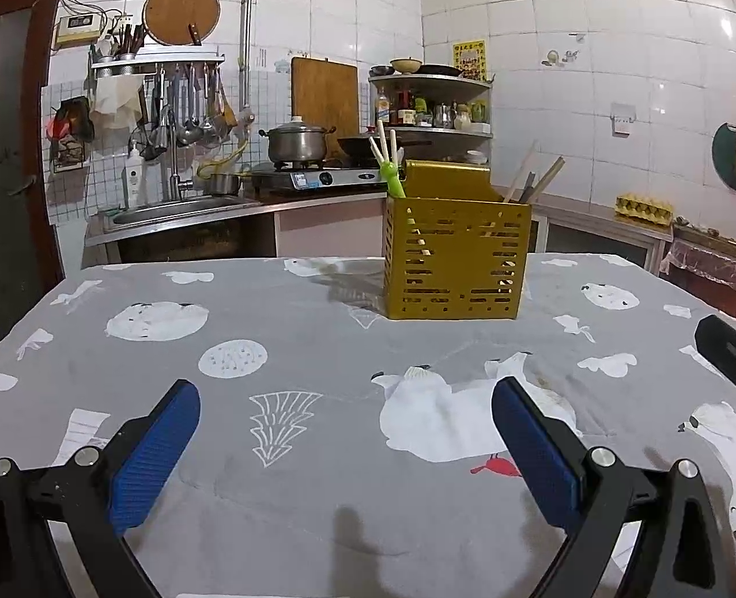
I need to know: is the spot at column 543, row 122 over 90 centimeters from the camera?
Yep
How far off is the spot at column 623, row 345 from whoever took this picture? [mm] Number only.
319
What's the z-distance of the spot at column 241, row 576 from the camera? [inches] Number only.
5
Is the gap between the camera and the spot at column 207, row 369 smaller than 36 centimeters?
Yep
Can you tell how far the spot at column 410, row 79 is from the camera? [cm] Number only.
176
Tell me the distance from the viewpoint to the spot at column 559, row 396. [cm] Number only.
25
